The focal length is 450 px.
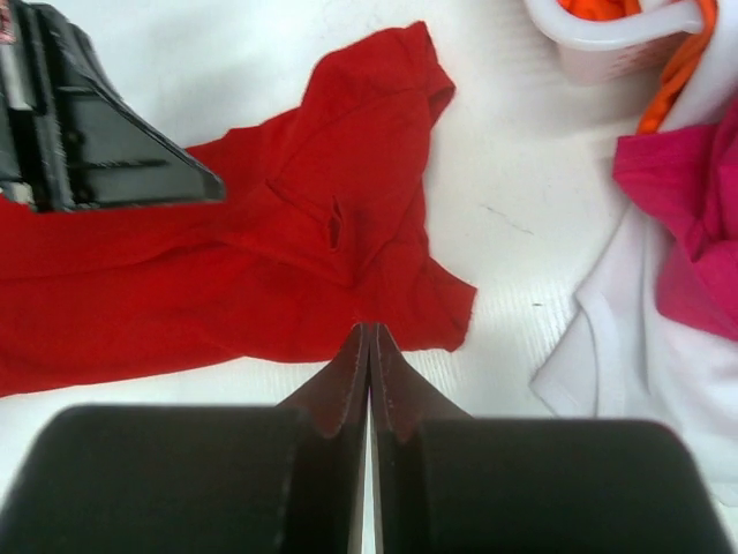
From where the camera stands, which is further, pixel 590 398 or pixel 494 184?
pixel 494 184

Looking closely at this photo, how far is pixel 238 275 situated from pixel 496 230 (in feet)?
0.67

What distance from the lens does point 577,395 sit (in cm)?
27.8

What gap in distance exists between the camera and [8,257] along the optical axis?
1.449 feet

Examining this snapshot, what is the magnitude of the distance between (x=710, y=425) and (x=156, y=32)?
55.6 cm

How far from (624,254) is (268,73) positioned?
0.33m

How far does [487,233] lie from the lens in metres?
0.32

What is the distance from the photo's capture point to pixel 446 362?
1.023 ft

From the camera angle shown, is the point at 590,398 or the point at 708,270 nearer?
the point at 708,270

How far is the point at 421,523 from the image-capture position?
0.03 meters

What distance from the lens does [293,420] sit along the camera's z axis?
0.03 metres

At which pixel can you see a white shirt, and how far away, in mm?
[646,346], 263 mm

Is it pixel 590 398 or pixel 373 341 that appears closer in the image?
pixel 373 341

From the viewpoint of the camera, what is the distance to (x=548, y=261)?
0.992 ft

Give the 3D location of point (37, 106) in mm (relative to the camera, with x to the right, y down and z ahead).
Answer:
(-163, -86, 218)

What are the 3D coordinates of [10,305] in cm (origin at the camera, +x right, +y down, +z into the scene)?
(-35.0, 2.1, 43.4)

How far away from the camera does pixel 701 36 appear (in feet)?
0.67

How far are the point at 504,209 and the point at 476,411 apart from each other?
0.14 m
